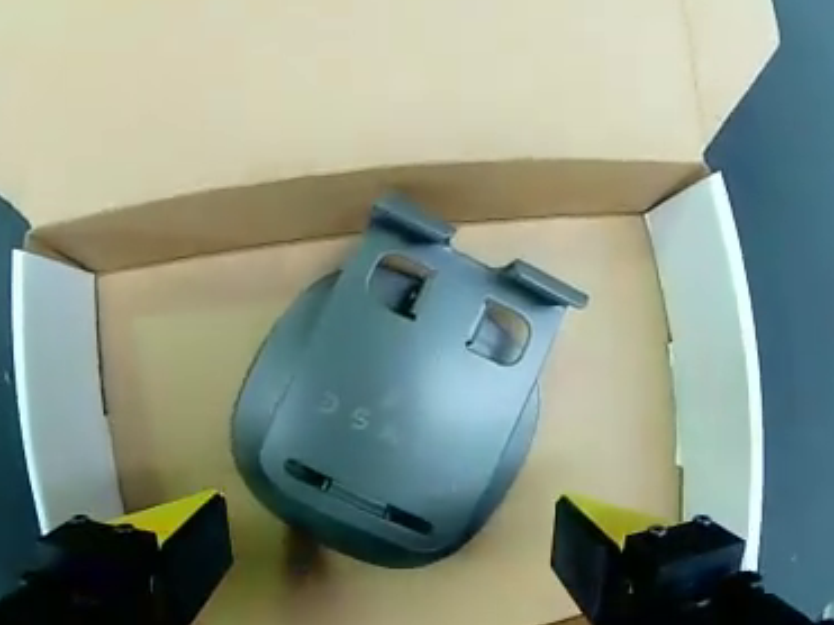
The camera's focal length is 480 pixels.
Side to side, the width of the phone stand is about 8 cm.
The distance from the box near (324,50) to the phone stand near (385,405) is 8 cm.
In camera coordinates, the phone stand has a depth of 11 cm.
